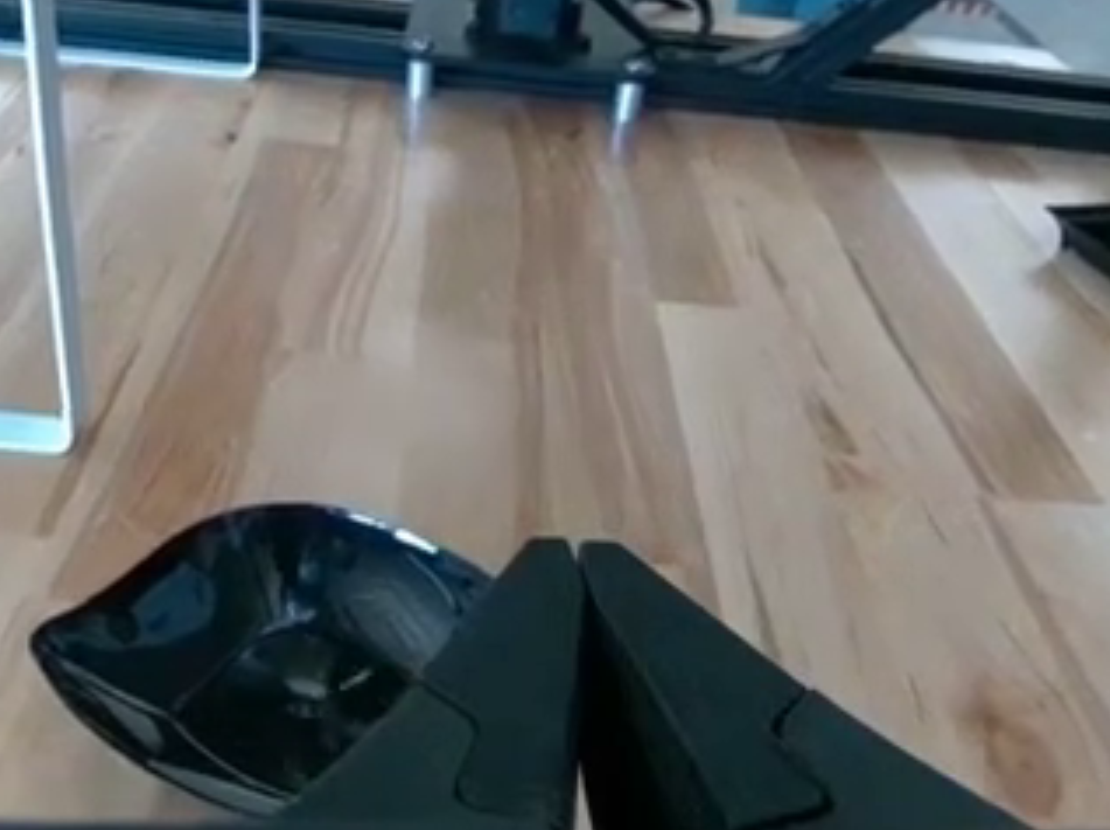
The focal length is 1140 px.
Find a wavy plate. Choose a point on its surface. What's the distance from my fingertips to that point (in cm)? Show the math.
Where the fingertips would meet: pixel (592, 604), depth ≈ 11.0 cm
Wavy plate: pixel (253, 653), depth ≈ 26.1 cm
Ahead = object depth − fingertip depth = 26.1 − 11.0 = 15.1 cm
Right of the fingertips ≈ -6.4 cm
Down from the fingertips ≈ 3.8 cm
Total distance = √(ahead² + right² + down²) = √(15.1² + (-6.4)² + 3.8²) = 16.8 cm
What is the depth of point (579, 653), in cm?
8.1
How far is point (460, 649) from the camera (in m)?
0.080
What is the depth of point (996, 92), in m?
0.621
